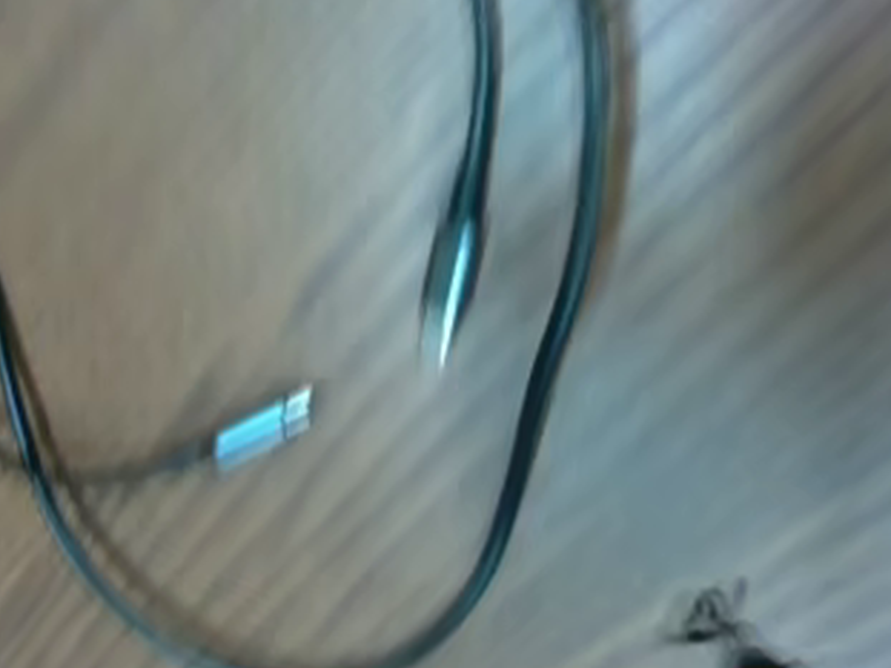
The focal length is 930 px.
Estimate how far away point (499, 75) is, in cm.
20.4
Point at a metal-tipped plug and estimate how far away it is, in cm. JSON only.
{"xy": [454, 273], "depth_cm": 21.9}
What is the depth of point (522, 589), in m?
0.234
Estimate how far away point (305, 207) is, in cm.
22.8
